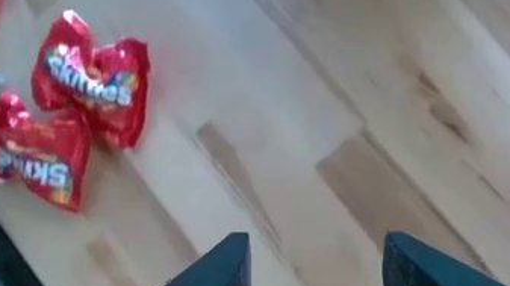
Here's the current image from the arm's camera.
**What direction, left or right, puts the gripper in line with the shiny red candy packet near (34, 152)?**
Pretty sure it's left.

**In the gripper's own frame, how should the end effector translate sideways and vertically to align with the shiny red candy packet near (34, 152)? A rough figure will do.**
You'd move 16 centimetres left and 4 centimetres down.

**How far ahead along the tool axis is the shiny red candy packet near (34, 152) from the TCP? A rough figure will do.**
18 centimetres or so.

